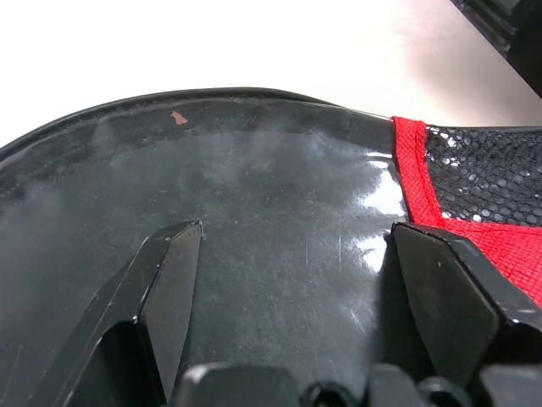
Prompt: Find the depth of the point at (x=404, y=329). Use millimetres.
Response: 91 millimetres.

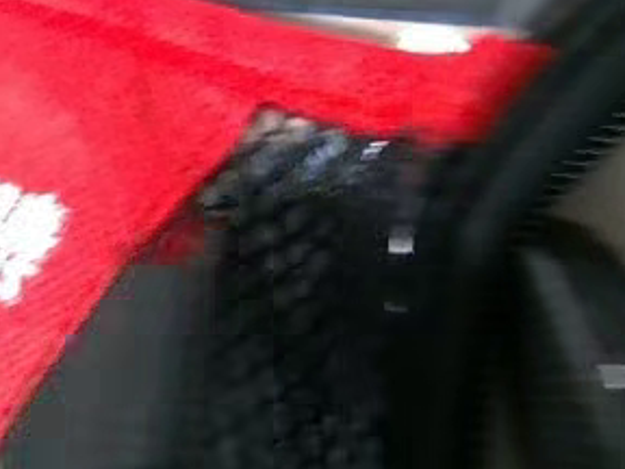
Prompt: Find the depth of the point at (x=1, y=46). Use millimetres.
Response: 114 millimetres.

